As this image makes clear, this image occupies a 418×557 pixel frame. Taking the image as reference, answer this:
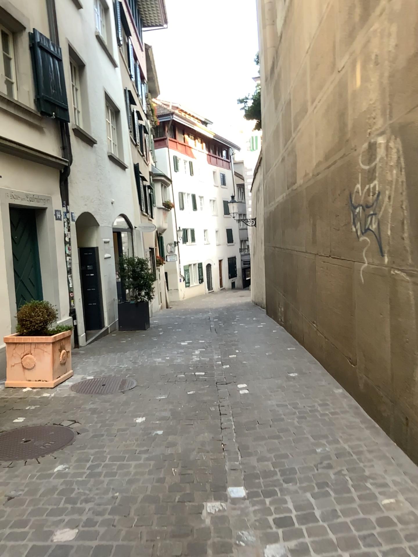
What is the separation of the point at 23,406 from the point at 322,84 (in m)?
4.27

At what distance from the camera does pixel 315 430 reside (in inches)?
132

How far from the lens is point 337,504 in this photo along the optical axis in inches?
93.3

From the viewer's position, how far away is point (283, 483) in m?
2.65

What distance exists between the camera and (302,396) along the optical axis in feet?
13.8

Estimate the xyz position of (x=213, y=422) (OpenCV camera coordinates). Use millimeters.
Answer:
(42, 1184, 3686)

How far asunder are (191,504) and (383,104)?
262 cm

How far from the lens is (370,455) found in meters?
2.89

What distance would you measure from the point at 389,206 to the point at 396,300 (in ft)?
1.93

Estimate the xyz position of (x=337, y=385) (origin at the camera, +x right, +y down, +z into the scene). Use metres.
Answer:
(1.24, 1.08, 4.46)

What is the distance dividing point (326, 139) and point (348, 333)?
6.39 ft

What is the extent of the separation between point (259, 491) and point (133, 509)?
688mm

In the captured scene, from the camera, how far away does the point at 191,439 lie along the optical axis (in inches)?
132

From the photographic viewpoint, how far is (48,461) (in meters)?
3.08

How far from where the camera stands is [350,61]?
3.69 meters

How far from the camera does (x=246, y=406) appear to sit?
158 inches

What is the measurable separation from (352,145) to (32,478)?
3282mm

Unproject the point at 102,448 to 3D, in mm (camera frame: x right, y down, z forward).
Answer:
(-740, 1232, 3266)
